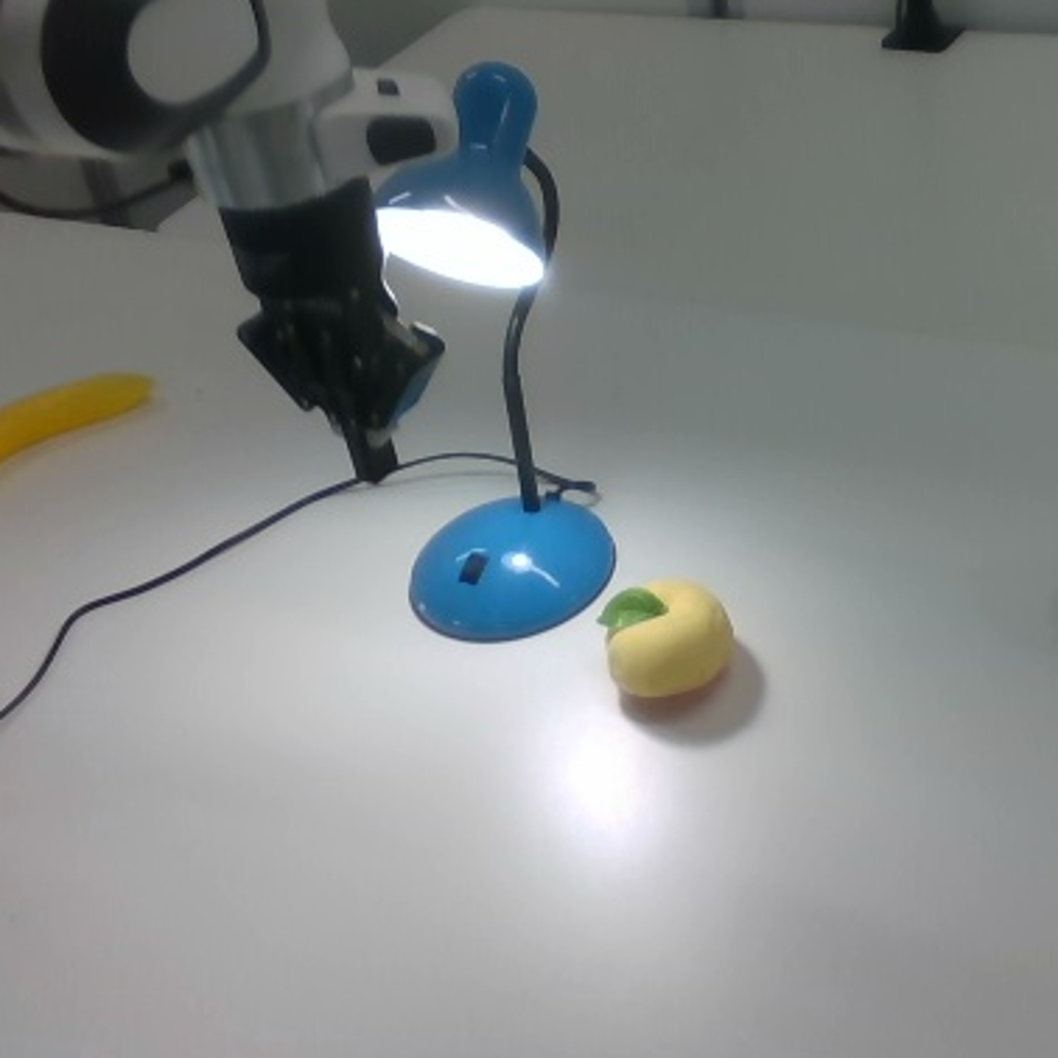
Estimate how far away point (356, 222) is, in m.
0.844
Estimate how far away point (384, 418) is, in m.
0.892
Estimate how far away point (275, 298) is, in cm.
84.6
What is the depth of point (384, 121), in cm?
81.6
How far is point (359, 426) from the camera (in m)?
0.907
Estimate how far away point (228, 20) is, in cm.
73.0
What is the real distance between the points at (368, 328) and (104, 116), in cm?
19.7
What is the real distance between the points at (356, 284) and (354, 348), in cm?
4.1
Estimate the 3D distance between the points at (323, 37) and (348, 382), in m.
0.182
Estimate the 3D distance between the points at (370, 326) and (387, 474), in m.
0.104
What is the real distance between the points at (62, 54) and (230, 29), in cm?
7.5
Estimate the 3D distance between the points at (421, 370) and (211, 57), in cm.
21.0
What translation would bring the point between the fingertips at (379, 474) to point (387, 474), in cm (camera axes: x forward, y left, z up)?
-1.2, -0.7, 0.1
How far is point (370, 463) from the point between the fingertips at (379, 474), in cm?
1.9
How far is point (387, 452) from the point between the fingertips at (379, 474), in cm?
2.4
